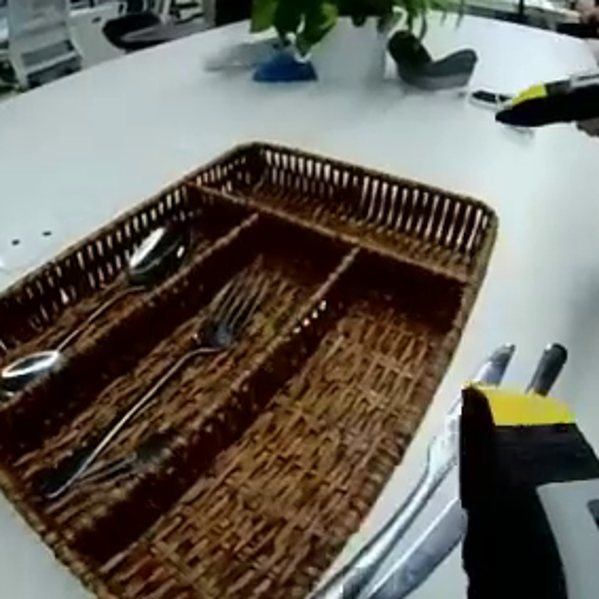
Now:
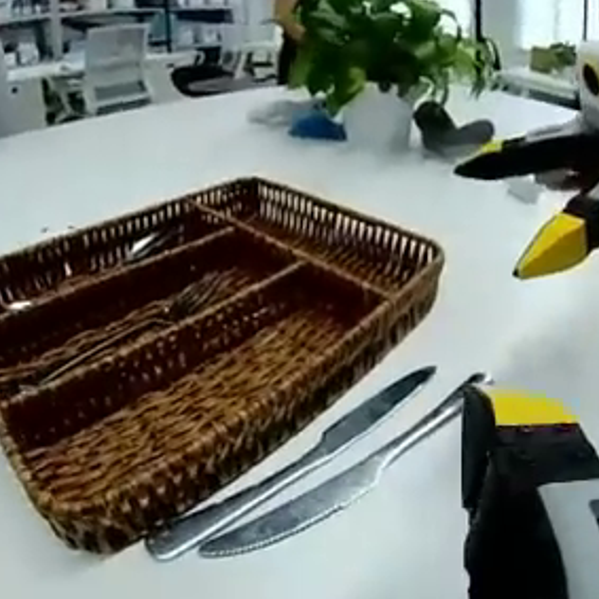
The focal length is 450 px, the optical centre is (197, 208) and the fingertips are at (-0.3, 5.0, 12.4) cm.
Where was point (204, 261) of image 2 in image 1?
[229, 260]
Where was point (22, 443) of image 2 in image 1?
[93, 561]
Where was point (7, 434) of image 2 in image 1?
[74, 559]
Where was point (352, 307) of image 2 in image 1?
[418, 295]
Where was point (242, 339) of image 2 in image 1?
[308, 355]
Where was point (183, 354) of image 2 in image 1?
[253, 395]
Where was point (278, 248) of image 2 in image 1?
[322, 235]
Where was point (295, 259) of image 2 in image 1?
[347, 247]
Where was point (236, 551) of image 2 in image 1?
out of view
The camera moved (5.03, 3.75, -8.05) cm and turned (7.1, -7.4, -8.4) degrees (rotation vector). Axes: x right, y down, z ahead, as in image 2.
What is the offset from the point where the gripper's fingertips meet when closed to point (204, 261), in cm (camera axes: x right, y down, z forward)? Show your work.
Match in image 1: (229, 260)
Lens distortion: small
With the camera's turn undone = (229, 260) rotated by (-7.1, 7.4, 8.4) degrees = (277, 328)
Shift in x = 277 - 204 = 73 px
Pixels from centre = 277 - 197 = 80 px
Depth = (focal length * move right - pixels from centre * move ahead) / shift = (450 * 5.03 - 80 * (-8.05)) / 73 = (2263.5 - (-644)) / 73 = 2907.5 / 73 = 39.8 cm
Right of the camera = (x - centre x) * depth / focal length = (204 - 197) * 39.8 / 450 = 0.6 cm
Down from the camera = (y - centre y) * depth / focal length = (261 - 208) * 39.8 / 450 = 4.7 cm
Offset = (right, down, depth) - fingertips = (0.6, 4.7, 39.8) - (-0.3, 5.0, 12.4) = (0.9, -0.3, 27.4) cm
If I closed now, would that point be between the fingertips? no
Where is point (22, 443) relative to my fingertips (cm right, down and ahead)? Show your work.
Match in image 1: (93, 561)
Lens distortion: too large to triangulate
Depth: about 22.5 cm
Right of the camera: about -10.4 cm
Down from the camera: about 13.9 cm
Offset = (right, down, depth) - fingertips = (-10.4, 13.9, 22.5) - (-0.3, 5.0, 12.4) = (-10.1, 8.9, 10.1) cm
If I closed now, would that point be between the fingertips? no
